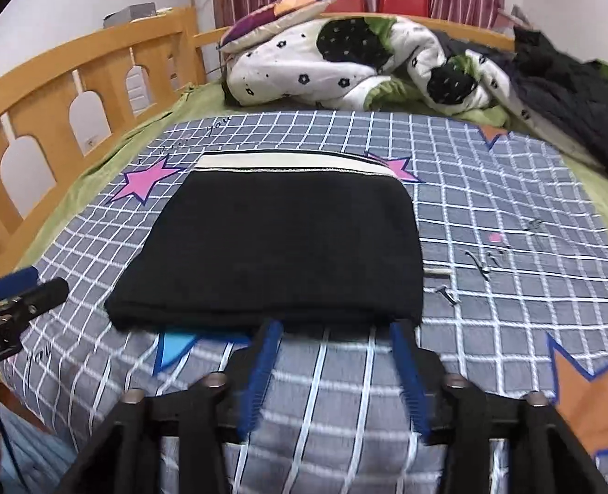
Operator: Between pixel (328, 286) and pixel (106, 324), what's the distance?
A. 0.384 meters
B. 0.544 meters
C. 0.771 meters
D. 0.271 meters
Robot: D
Operator: how far is it pixel (422, 130) to pixel (446, 222)
A. 0.282 meters
B. 0.604 meters
C. 1.295 meters
Robot: A
Operator: Is it the case that pixel (328, 286) lies farther from the camera than pixel (446, 222)?
A. Yes
B. No
Robot: B
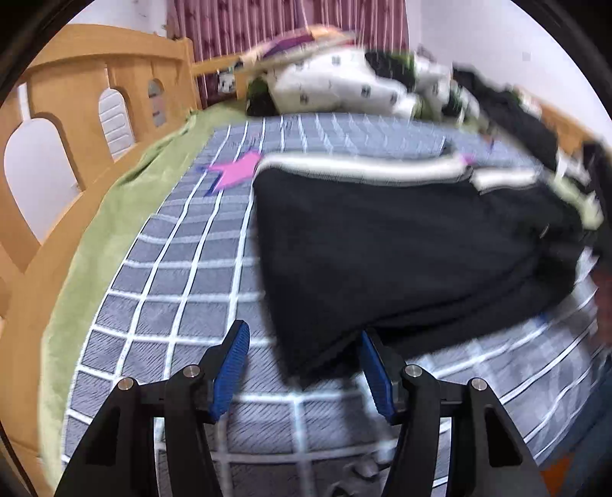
Operator: Between pixel (188, 262) and pixel (169, 220), what's the distance?
A. 0.087 meters
B. 0.787 meters
C. 0.182 meters
D. 0.379 meters
Robot: A
Operator: how far is it pixel (359, 190) to pixel (262, 401)
A. 0.289 meters
B. 0.200 meters
Robot: B
Operator: Is it the case that pixel (246, 431) lies farther from the camera than pixel (188, 262)?
A. No
B. Yes
Robot: A
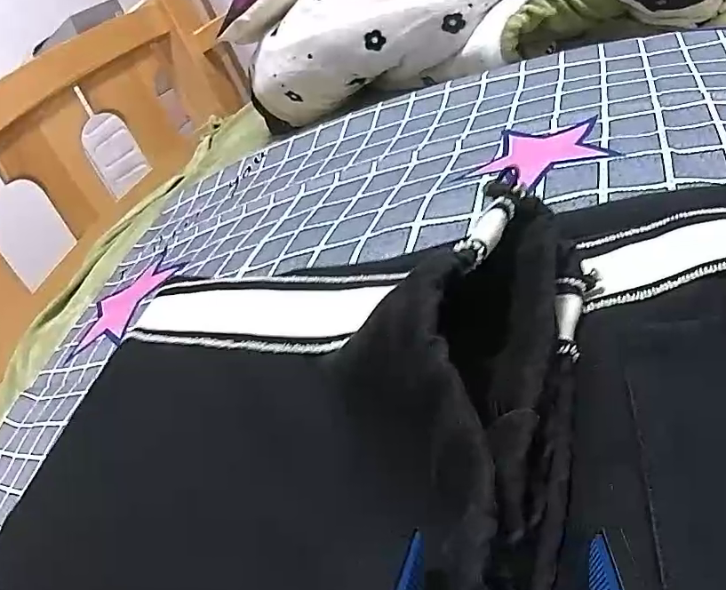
Operator: Between pixel (522, 373) and pixel (708, 25), what's the distance?
A. 1.063 meters
B. 0.593 meters
C. 0.331 meters
D. 0.185 meters
Robot: B
Operator: how far is it pixel (116, 253) to pixel (140, 547)
A. 0.687 meters
B. 0.406 meters
Robot: A
Operator: Is it the case that pixel (276, 18) lies farther from the camera than pixel (68, 522)?
A. Yes
B. No
Robot: A
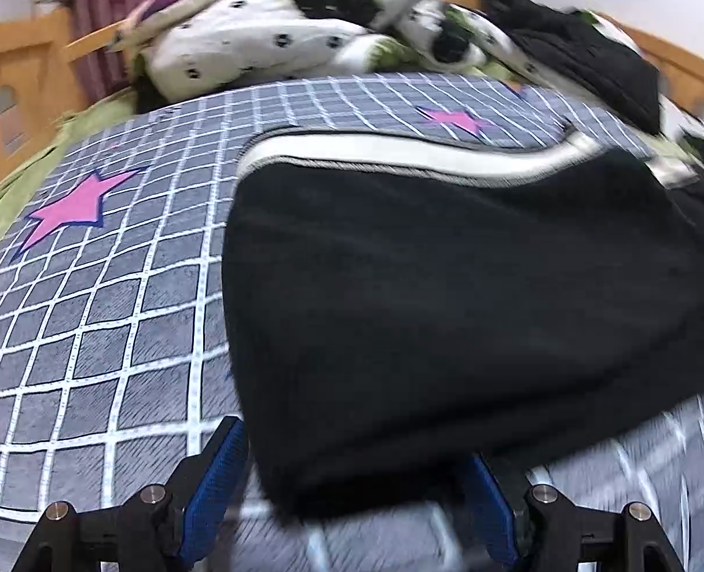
Operator: Between pixel (127, 509) and pixel (59, 393), what's the distance?
A. 0.134 meters
B. 0.758 meters
C. 0.425 meters
D. 0.239 meters
Robot: A
Operator: how far is it pixel (350, 41) to pixel (376, 485)
A. 0.369 meters
B. 0.204 meters
C. 1.208 meters
D. 0.667 meters
Robot: D
Operator: Is it the case that pixel (59, 393) lies farther from the camera than pixel (446, 78)?
A. No
B. Yes
Robot: A
